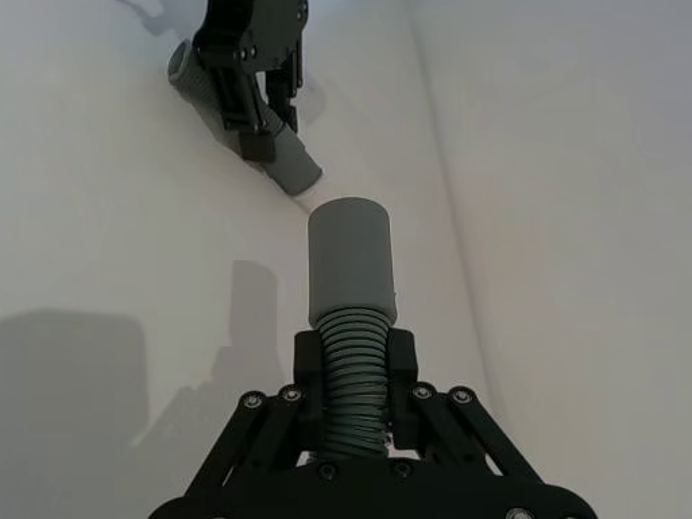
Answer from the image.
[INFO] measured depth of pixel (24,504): 6.6 inches
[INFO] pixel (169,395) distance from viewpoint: 8.9 inches
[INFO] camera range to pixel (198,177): 11.4 inches
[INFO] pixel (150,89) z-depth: 11.2 inches
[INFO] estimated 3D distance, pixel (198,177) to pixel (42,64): 3.5 inches
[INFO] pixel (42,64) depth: 9.3 inches
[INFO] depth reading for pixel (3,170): 8.0 inches
